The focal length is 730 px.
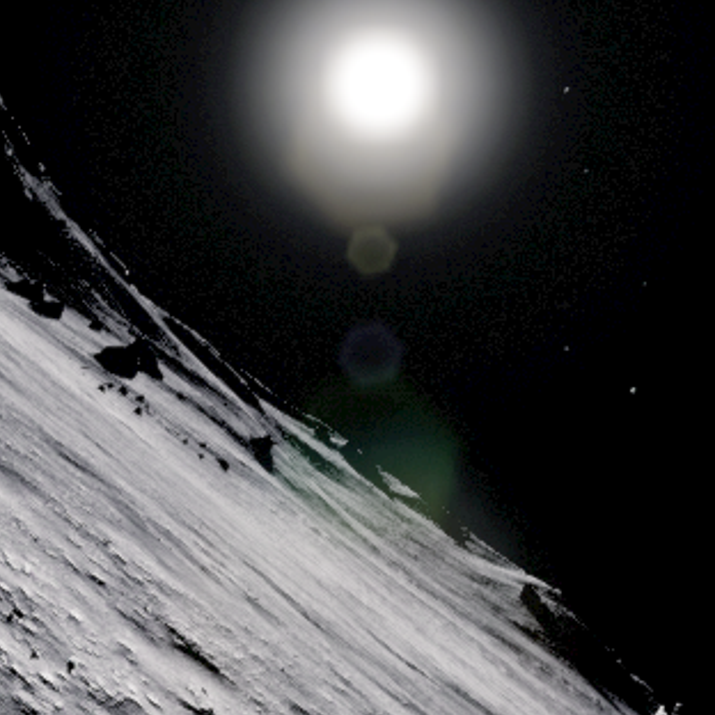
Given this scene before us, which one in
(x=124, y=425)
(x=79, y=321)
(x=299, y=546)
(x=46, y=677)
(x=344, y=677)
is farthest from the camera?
(x=79, y=321)

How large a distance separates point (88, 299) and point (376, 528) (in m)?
36.4

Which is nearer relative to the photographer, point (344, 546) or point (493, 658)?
point (344, 546)

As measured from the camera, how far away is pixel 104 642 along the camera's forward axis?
412 cm

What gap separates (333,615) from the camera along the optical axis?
13.8 metres

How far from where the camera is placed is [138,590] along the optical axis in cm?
570

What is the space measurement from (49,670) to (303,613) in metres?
8.48

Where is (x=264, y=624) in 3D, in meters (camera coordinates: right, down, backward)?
(-1.02, 2.91, -8.38)

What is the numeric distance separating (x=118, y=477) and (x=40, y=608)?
645 centimetres

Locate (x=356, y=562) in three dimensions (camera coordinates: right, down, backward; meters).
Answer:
(-0.03, 7.85, -29.18)

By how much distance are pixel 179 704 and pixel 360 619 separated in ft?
41.8

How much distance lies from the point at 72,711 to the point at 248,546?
35.8 feet

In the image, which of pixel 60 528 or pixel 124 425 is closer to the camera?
pixel 60 528

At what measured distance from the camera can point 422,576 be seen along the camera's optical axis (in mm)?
65007

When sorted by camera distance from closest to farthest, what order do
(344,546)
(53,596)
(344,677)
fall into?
(53,596), (344,677), (344,546)

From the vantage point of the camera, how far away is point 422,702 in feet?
39.5

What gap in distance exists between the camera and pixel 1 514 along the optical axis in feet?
15.7

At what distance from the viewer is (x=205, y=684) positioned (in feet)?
15.9

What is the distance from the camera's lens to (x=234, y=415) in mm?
58513

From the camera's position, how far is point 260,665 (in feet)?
21.2

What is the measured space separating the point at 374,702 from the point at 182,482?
25.4 feet

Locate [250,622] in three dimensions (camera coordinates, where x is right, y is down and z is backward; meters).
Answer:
(-1.10, 2.72, -7.90)
